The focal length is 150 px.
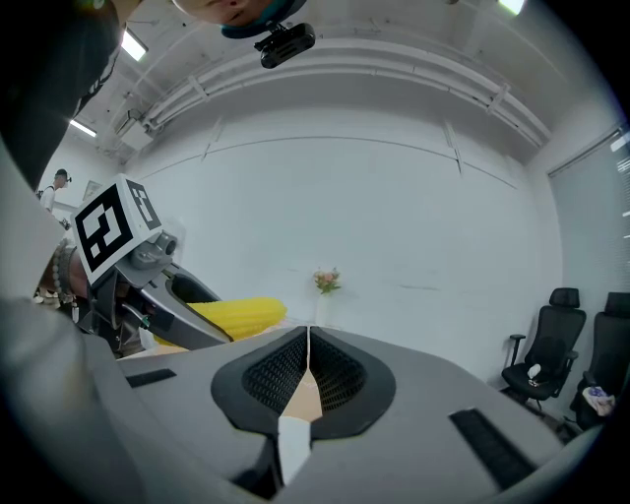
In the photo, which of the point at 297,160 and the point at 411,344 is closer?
the point at 411,344

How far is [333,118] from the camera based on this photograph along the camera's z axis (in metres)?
1.002

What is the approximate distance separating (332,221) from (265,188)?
0.559m

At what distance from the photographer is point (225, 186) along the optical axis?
1.091 metres

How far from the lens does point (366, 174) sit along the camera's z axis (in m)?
0.901

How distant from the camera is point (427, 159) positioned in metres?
0.832

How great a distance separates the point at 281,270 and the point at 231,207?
64.7 centimetres

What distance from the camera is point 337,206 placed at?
2.994 feet

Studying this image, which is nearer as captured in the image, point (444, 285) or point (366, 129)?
point (444, 285)

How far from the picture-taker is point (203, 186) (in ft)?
3.771

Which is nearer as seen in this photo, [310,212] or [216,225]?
[310,212]

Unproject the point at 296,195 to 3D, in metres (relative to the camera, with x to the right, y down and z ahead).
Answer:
(-0.114, -0.378, 0.967)

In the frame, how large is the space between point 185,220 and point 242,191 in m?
0.697

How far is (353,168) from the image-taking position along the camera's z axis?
920 mm

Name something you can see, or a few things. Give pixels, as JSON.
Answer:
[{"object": "corn cob", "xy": [236, 316]}]

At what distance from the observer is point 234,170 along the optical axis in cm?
109.7

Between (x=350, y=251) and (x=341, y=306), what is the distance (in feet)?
1.101

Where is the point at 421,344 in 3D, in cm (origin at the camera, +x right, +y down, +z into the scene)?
(68.1, 58.6, 72.0)
